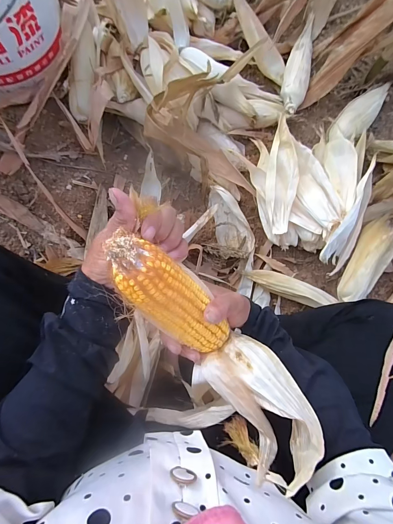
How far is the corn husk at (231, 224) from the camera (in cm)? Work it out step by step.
Endpoints: (214, 185), (246, 256)
Actual span ~ 17.3 cm
Apparent span = sqrt((246 - 214)**2 + (256 - 185)**2) = 78 px
Focal length ~ 270 px
Depth = focal length * actual span / apparent span = 270 * 17.3 / 78 = 59.9 cm
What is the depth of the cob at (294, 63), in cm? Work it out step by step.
Endpoints: (310, 12), (291, 114)
Actual span ~ 23.7 cm
Apparent span = sqrt((310 - 291)**2 + (114 - 12)**2) = 104 px
Depth = focal length * actual span / apparent span = 270 * 23.7 / 104 = 61.5 cm
